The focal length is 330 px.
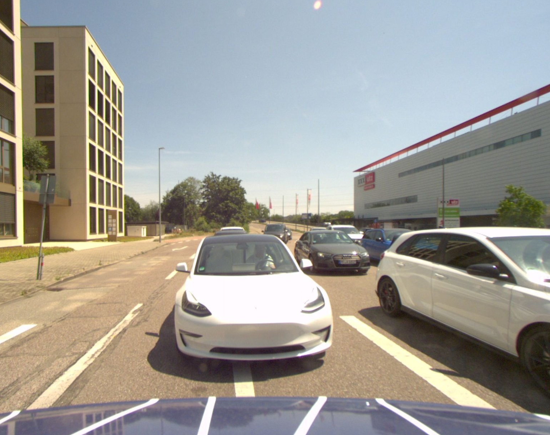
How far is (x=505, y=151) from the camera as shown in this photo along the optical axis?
90.0 metres

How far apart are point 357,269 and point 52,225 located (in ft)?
110

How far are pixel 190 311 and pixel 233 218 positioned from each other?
72.7 meters

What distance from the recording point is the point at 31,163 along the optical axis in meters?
27.5

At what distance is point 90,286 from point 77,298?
6.32ft

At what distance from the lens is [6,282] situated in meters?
9.20

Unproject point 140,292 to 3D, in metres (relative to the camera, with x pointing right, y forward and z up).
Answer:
(-3.80, 8.43, -2.07)

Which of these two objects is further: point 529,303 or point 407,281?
point 407,281

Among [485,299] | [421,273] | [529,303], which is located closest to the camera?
[529,303]

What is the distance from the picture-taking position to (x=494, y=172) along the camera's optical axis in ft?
305

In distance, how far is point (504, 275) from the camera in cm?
381

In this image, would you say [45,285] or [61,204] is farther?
[61,204]

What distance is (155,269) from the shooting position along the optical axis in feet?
43.5

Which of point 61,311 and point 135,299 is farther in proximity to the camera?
point 135,299

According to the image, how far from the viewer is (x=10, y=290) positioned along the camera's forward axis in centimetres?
821

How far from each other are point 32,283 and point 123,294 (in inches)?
151

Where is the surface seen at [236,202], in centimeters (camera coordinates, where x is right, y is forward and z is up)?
(-996, 7691, 339)

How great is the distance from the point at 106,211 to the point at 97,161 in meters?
6.33

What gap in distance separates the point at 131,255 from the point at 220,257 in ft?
54.6

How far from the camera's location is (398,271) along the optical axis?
556 cm

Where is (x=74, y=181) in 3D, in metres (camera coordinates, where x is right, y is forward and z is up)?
(-21.56, 31.63, 3.92)

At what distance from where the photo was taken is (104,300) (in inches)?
293

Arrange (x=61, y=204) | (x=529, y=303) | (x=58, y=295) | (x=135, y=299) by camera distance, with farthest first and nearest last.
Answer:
(x=61, y=204) → (x=58, y=295) → (x=135, y=299) → (x=529, y=303)
